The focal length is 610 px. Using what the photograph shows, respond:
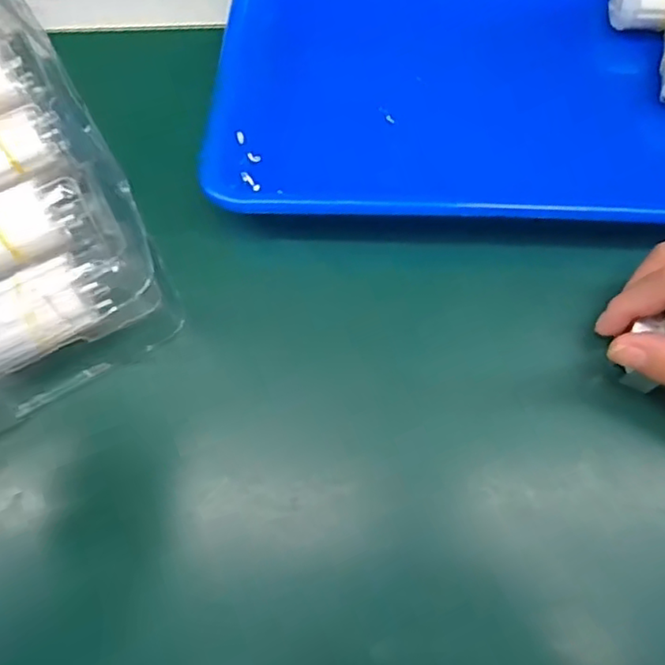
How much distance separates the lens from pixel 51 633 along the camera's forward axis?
0.402 metres

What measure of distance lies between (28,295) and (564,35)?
1.224 feet

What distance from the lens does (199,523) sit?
48.0 cm

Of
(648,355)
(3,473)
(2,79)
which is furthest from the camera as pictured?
(3,473)

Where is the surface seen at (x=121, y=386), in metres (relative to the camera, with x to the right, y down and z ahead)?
(-0.151, 0.037, 0.465)

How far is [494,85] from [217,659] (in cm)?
45.2

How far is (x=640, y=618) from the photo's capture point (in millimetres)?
414

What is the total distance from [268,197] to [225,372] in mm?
189

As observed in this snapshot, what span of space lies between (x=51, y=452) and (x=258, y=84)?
27.8 centimetres

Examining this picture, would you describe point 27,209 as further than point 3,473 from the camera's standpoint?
No

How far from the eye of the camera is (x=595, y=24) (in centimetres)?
39.0

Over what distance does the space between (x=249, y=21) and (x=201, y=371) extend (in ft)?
0.848

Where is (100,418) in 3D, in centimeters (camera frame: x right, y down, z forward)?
(-16.2, 5.8, 45.6)

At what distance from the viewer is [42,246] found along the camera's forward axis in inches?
12.96

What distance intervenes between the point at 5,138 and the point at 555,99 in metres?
0.343

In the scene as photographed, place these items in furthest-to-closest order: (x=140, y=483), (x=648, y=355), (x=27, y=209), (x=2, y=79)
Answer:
(x=140, y=483), (x=2, y=79), (x=27, y=209), (x=648, y=355)

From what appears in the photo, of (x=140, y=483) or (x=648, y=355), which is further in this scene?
(x=140, y=483)

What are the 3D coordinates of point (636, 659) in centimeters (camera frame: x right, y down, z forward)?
(20.9, 22.2, 41.5)

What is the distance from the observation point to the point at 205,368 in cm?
49.6

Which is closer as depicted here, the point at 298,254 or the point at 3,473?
the point at 3,473

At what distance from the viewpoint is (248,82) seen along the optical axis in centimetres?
37.5

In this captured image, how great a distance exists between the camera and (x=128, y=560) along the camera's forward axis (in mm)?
447

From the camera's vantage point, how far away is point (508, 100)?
41.6 centimetres
